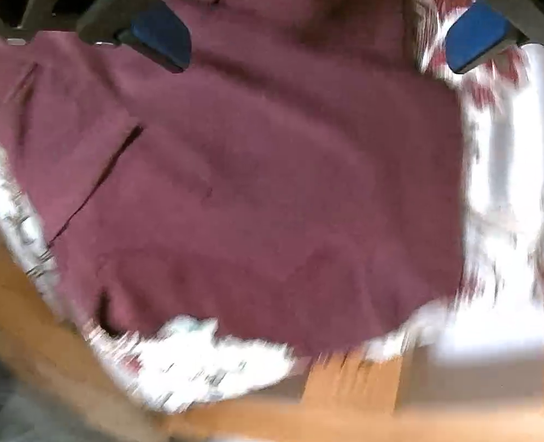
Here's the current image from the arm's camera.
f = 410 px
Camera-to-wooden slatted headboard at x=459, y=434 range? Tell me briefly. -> Maybe 29.3 centimetres.
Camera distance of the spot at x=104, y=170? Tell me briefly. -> 31.5 centimetres, roughly.
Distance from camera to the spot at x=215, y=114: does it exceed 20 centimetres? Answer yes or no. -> Yes
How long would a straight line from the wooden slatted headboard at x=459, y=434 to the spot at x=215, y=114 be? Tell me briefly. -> Somewhere around 32.0 centimetres.
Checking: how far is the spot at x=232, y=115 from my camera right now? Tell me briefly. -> About 23.3 centimetres.
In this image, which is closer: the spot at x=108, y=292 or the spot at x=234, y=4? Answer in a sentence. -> The spot at x=234, y=4 is closer.
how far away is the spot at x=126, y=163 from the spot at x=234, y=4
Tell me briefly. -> Just about 15.5 centimetres.
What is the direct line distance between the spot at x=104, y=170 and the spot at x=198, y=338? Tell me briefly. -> Close to 18.8 centimetres.
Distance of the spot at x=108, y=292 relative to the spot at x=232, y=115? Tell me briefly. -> Roughly 24.9 centimetres in a straight line.
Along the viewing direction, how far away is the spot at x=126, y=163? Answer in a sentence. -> Its depth is about 30.6 centimetres.
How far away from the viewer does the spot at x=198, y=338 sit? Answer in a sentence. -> I'd estimate 39.7 centimetres.
